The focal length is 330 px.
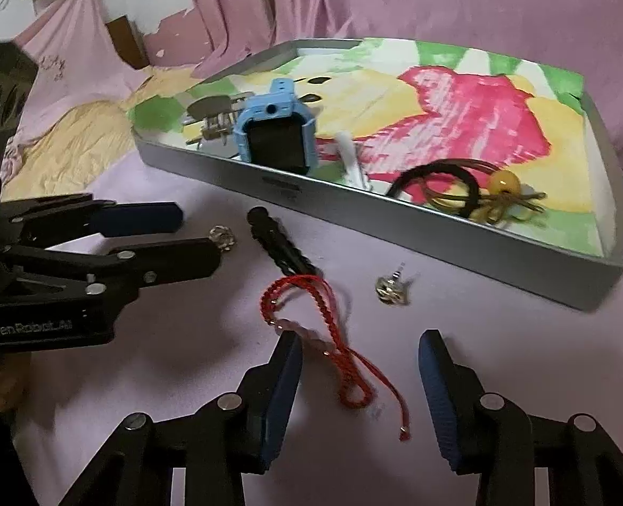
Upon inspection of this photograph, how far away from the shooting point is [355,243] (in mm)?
159

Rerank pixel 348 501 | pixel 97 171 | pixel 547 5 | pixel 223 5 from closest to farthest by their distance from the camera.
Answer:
pixel 348 501, pixel 547 5, pixel 97 171, pixel 223 5

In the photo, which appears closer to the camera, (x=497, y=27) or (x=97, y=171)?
(x=497, y=27)

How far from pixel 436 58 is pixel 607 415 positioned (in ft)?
1.079

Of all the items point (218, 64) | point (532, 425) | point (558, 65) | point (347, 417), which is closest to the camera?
point (532, 425)

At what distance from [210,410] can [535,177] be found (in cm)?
21.3

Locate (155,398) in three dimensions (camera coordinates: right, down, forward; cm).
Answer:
(-7.1, 6.3, 12.3)

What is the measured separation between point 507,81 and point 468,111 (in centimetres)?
6.6

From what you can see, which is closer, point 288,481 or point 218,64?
point 288,481

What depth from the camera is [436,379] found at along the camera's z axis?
8.6 centimetres

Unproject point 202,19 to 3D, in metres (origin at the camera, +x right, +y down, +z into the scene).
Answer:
(-0.653, -1.267, 1.400)

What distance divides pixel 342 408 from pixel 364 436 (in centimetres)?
1.3

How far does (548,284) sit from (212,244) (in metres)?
0.149

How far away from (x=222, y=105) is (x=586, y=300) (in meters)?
0.247

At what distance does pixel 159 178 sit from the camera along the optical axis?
23.8 cm

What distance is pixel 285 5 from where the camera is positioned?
2.825ft

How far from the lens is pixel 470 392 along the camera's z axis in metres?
0.074

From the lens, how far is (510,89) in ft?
0.760

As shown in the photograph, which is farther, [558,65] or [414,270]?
[558,65]

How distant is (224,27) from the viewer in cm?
136.4

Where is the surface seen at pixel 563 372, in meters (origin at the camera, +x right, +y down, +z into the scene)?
(0.101, 0.050, 0.098)

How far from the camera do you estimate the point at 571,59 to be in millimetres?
532

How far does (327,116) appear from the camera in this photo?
0.249 metres
